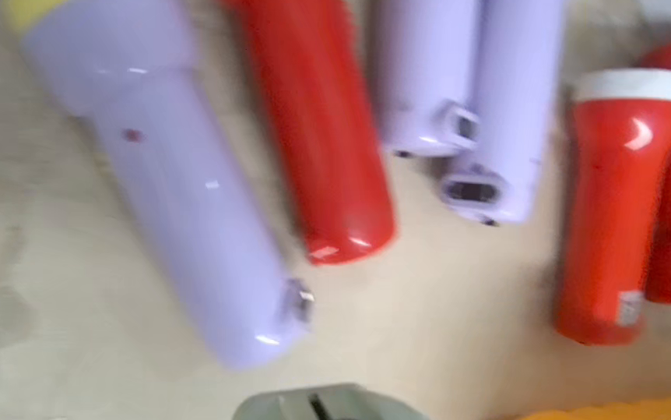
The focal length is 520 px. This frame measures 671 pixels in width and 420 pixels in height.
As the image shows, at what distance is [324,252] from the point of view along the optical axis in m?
0.184

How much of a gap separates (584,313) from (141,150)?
204mm

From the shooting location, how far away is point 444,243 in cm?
22.9

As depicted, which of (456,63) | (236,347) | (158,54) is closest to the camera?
(158,54)

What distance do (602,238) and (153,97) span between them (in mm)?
201

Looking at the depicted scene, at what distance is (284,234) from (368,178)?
0.133ft

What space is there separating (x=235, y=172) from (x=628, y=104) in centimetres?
17.5

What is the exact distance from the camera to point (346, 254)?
0.184 m

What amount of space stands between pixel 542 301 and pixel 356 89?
14.3 centimetres

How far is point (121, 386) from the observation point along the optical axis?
0.178 m

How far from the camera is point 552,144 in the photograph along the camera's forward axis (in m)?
0.254

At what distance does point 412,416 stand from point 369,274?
141 mm

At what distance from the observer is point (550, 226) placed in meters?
0.254

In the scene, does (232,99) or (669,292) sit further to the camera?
(669,292)

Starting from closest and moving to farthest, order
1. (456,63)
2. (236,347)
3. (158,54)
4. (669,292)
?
(158,54) < (236,347) < (456,63) < (669,292)

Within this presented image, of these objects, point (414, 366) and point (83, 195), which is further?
point (414, 366)

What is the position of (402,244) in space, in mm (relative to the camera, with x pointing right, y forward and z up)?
(28, 221, -14)

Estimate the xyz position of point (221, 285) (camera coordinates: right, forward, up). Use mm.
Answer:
(-36, 165, -23)

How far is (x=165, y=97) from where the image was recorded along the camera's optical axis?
6.05 inches

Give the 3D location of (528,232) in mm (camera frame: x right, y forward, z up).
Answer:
(92, 248, -11)

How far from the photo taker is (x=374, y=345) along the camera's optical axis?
215 mm

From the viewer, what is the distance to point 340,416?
0.235 feet

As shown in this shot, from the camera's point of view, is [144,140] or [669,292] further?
[669,292]
